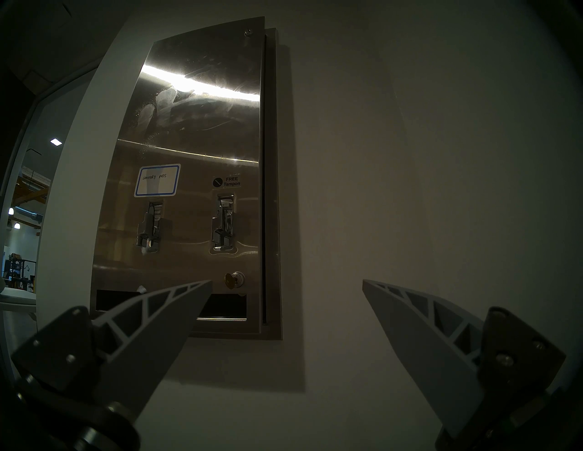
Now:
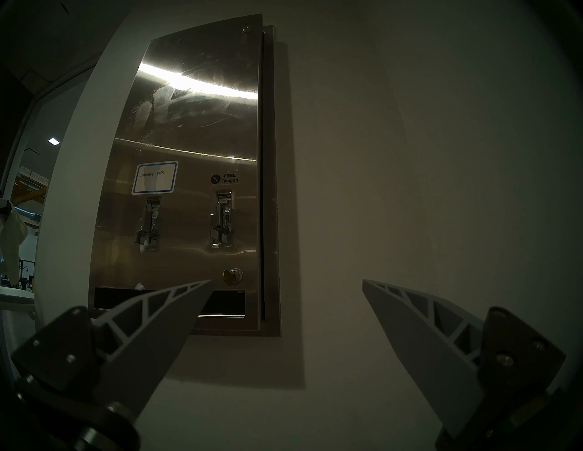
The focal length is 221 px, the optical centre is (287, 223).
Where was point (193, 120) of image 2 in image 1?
[195, 123]
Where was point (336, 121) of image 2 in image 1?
[338, 125]
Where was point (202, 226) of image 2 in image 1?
[204, 229]
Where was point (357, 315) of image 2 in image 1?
[358, 319]
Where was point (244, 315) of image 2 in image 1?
[246, 318]
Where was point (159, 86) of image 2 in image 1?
[162, 89]
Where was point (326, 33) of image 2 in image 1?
[328, 36]
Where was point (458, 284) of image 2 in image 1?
[459, 288]
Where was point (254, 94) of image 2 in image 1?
[257, 96]
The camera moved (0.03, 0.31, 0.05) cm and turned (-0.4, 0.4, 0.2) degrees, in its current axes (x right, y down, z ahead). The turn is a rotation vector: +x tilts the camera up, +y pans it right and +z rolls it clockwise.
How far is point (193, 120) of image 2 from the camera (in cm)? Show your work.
Same point in image 1: (195, 123)
Lens distortion: small
With the camera's turn undone = (195, 123) rotated by (0.4, -0.4, -0.2) degrees = (193, 121)
Parallax in y = 121 - 120 = 1 px, too small to triangulate
Depth by eye ≈ 37.9 cm
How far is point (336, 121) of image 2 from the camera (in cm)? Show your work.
Same point in image 1: (338, 125)
Lens distortion: small
With the camera's turn undone = (338, 125) rotated by (0.4, -0.4, -0.2) degrees = (336, 123)
Parallax in y = 123 - 121 = 2 px, too small to triangulate
Depth by eye ≈ 41.7 cm
